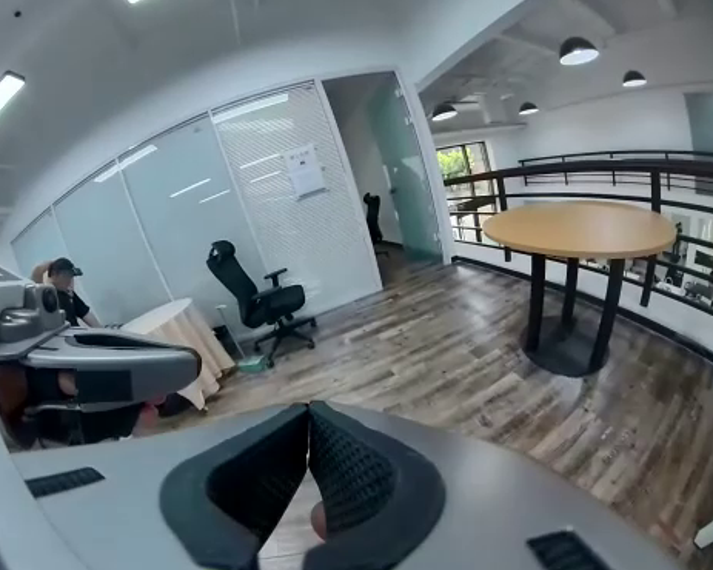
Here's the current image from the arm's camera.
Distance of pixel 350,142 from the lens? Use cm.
335.2 cm
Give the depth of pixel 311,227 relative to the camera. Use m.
2.255 m
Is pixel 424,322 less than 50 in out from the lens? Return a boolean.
false
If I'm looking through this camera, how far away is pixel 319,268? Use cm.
238.1 cm
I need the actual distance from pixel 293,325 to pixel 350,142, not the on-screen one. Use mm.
2959 mm
